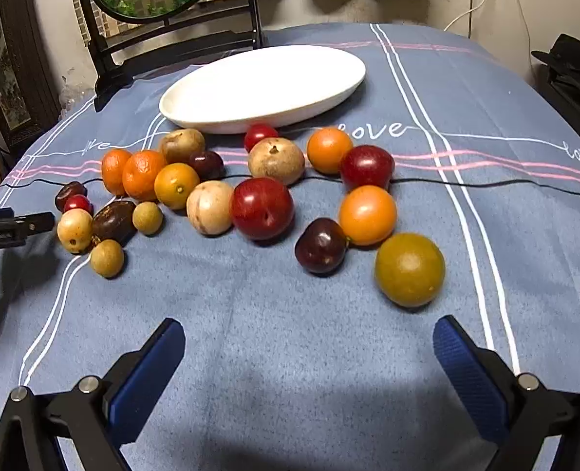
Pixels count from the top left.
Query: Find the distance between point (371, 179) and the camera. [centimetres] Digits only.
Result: 19.1
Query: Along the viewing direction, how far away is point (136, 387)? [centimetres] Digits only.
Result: 6.9
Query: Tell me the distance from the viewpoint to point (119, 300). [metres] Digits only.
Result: 0.183
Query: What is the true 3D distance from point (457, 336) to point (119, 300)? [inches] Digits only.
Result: 8.0
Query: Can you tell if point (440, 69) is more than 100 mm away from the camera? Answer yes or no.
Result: Yes
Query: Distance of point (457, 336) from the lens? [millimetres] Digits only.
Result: 84
